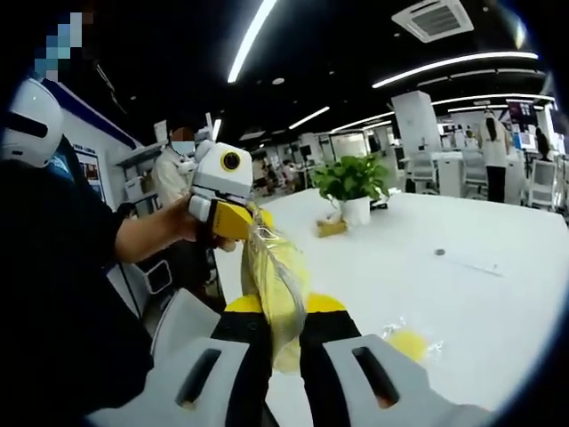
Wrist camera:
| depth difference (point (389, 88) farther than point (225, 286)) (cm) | 296 |
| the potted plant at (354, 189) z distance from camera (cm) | 75 |
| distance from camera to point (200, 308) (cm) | 37 |
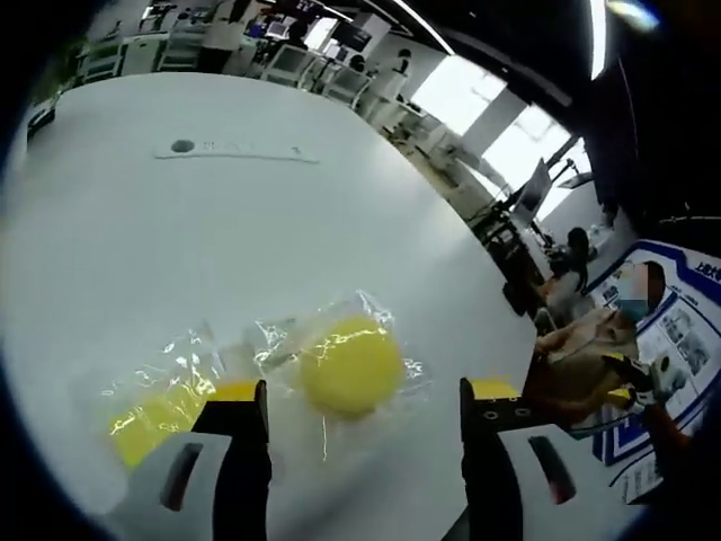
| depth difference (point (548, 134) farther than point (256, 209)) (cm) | 265 |
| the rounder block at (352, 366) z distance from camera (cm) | 17 |
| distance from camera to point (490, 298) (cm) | 47 |
